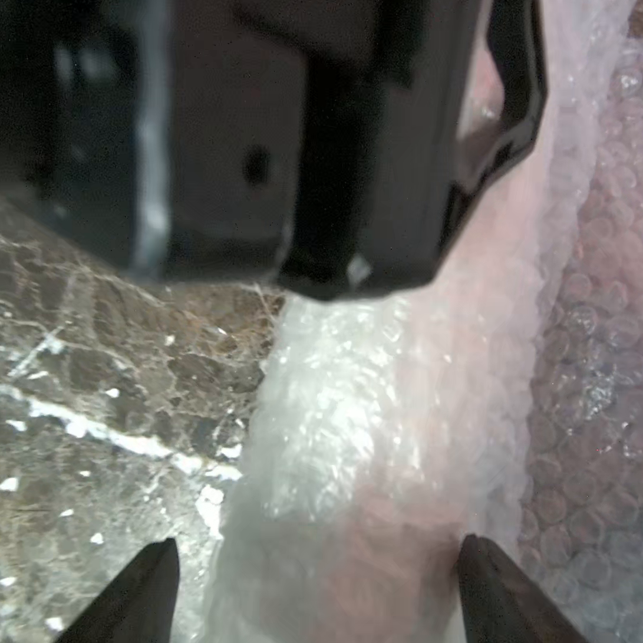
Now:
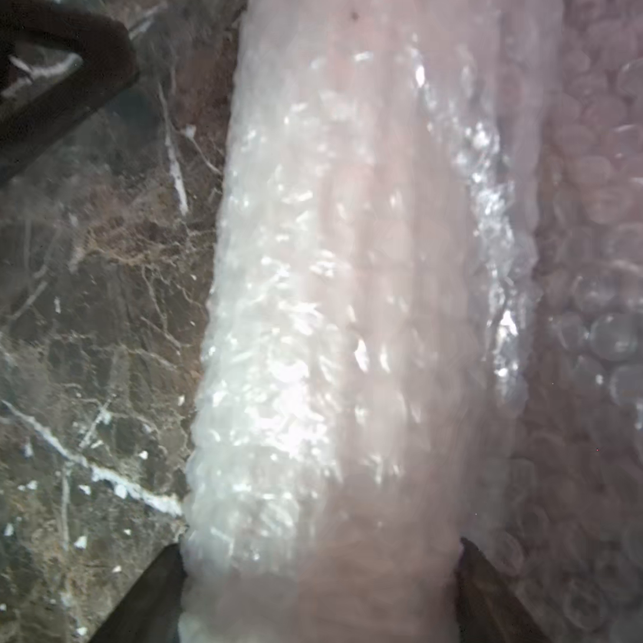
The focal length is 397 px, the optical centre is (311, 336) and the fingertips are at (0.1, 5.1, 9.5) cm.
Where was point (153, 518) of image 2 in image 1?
[124, 459]
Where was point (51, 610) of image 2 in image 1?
out of view
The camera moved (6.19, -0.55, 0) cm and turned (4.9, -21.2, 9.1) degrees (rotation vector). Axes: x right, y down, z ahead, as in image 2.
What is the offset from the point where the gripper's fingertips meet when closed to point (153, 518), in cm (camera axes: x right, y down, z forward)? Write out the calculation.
Same point in image 1: (124, 459)
Lens distortion: small
With the camera's turn undone = (124, 459) rotated by (-4.9, 21.2, -9.1) degrees = (302, 500)
Parallax in x = 302 - 153 = 149 px
Pixels from centre = 302 - 311 = -9 px
Depth = (focal length * move right - pixels from centre * move ahead) / parallax = (397 * 6.19 - (-9) * 0) / 149 = (2457.43 - 0) / 149 = 2457.43 / 149 = 16.5 cm
Right of the camera: about -6.6 cm
Down from the camera: about 7.0 cm
From the fingertips = (right, down, depth) - fingertips = (-6.6, 7.0, 16.5) - (0.1, 5.1, 9.5) = (-6.7, 1.9, 7.0) cm
Between the fingers? no
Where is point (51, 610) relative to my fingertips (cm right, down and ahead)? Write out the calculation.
Same point in image 1: out of view, so can't triangulate
Depth: about 18.9 cm
Right of the camera: about -12.4 cm
Down from the camera: about 12.2 cm
From the fingertips = (right, down, depth) - fingertips = (-12.4, 12.2, 18.9) - (0.1, 5.1, 9.5) = (-12.5, 7.1, 9.4) cm
Between the fingers? no
